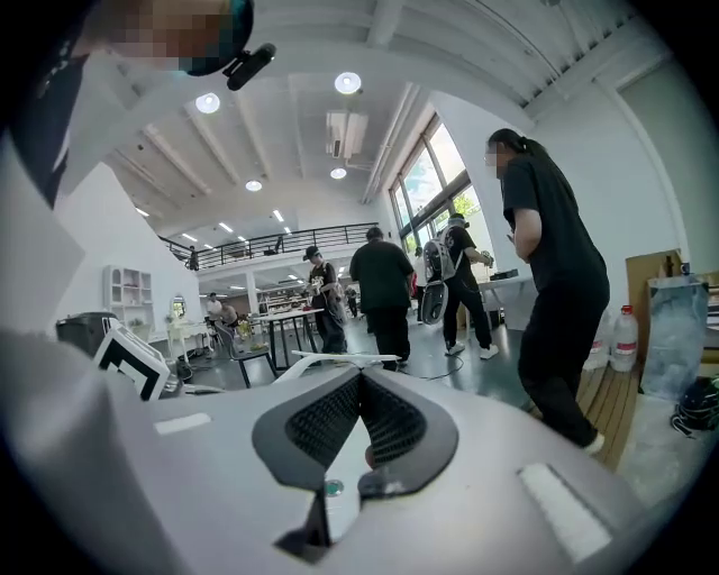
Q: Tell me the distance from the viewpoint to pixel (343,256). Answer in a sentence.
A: Seen from the camera, pixel (343,256) lies at a depth of 19.7 feet.
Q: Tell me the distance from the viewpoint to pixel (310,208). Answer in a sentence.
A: Seen from the camera, pixel (310,208) lies at a depth of 19.9 feet.
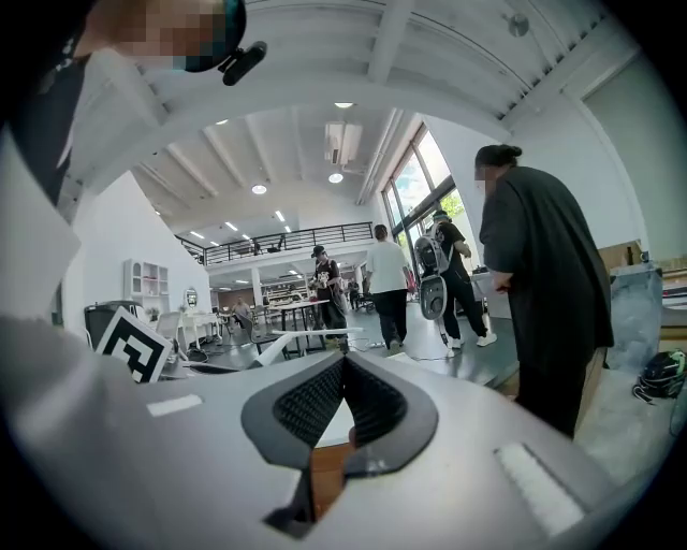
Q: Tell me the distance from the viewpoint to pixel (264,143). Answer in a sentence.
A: Seen from the camera, pixel (264,143) lies at a depth of 13.4 feet.
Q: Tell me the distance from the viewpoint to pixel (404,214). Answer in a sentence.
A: Seen from the camera, pixel (404,214) lies at a depth of 15.6 feet.
